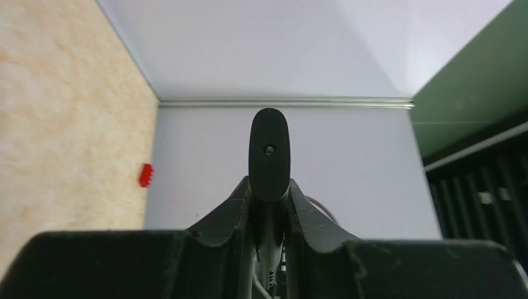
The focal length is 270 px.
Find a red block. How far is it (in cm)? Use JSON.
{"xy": [147, 171], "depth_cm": 77.5}
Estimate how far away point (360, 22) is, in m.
0.670
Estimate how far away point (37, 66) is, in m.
0.394
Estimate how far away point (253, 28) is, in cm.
67.6
